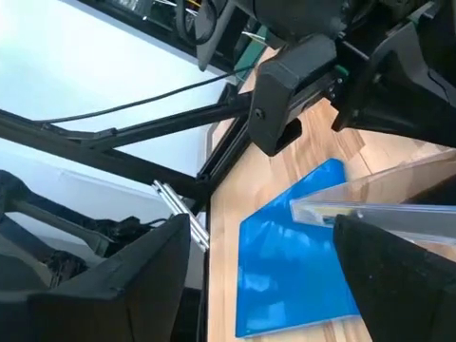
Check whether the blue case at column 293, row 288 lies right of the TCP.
yes

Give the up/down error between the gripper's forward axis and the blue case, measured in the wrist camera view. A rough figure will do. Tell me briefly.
Around 14 cm down, I think.

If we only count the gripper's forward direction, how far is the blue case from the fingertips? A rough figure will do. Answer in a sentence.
It's 12 cm.

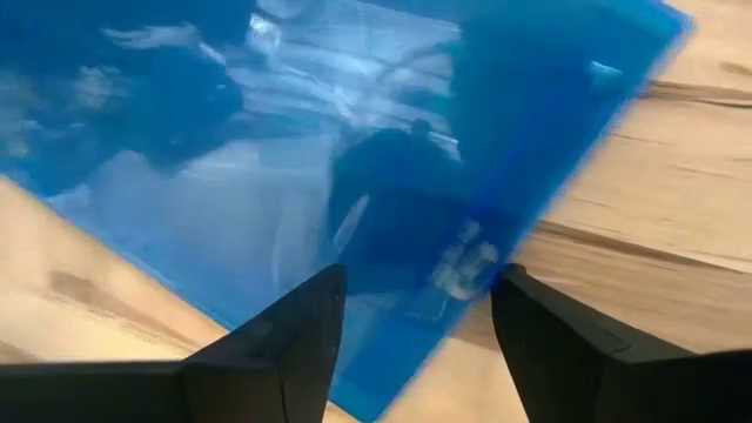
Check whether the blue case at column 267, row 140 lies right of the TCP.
no

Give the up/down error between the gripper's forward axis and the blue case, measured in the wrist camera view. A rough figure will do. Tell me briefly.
Around 4 cm up, I think.

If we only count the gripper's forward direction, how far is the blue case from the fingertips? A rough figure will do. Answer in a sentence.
It's 2 cm.

